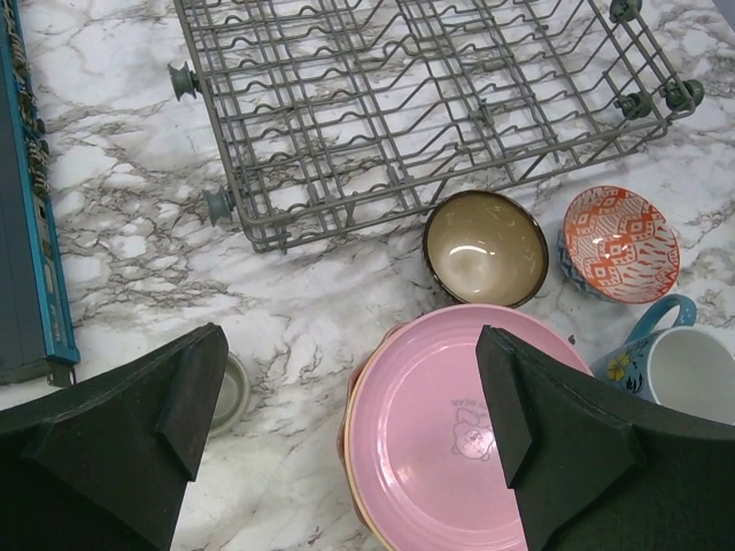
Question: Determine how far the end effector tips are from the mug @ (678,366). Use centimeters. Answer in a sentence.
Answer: Distance from the claw tips to the mug @ (678,366) is estimated at 34.0 cm.

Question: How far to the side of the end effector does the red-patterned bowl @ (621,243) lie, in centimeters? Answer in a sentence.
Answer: Measured sideways from the fingers, the position of the red-patterned bowl @ (621,243) is 26.5 cm right.

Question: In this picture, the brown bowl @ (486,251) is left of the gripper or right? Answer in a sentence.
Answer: To reach the brown bowl @ (486,251), the hand has to go right.

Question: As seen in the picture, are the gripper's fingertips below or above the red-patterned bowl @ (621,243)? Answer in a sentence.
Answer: In the picture, the gripper's fingertips are below the red-patterned bowl @ (621,243).

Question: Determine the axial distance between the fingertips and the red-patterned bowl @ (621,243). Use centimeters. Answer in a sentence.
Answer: The approach-axis offset between the TCP and the red-patterned bowl @ (621,243) is 24.3 cm.

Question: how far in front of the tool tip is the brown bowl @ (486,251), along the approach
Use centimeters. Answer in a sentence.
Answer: To be level with the brown bowl @ (486,251), the gripper must still advance 22.1 cm.

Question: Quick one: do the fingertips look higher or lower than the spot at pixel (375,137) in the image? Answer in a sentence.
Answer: In the image, the fingertips appear lower than the spot at pixel (375,137).

